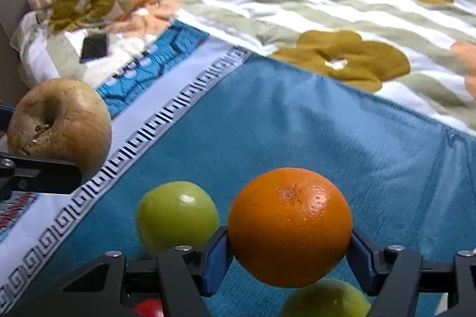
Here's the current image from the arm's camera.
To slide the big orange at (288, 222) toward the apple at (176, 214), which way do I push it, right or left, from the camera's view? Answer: Left
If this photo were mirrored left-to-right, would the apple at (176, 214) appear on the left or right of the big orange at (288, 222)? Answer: Right
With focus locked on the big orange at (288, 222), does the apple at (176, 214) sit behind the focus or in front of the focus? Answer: Behind the focus
